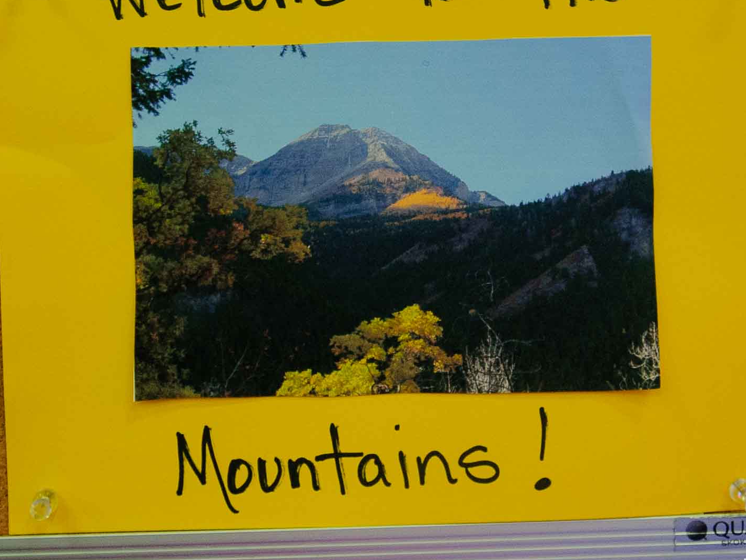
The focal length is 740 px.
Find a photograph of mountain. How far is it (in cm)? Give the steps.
Location: (394, 220)
Edge pixels: (135, 225), (653, 212)
Size in pixels = √((653 − 135)² + (225 − 212)²) = 518 px
Real size ≈ 18.6 cm
Depth = focal length × real size / size in pixels = 740 × 18.6 / 518 = 26.6 cm
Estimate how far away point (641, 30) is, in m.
0.26
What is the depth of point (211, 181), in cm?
26.4
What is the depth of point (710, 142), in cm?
26.5
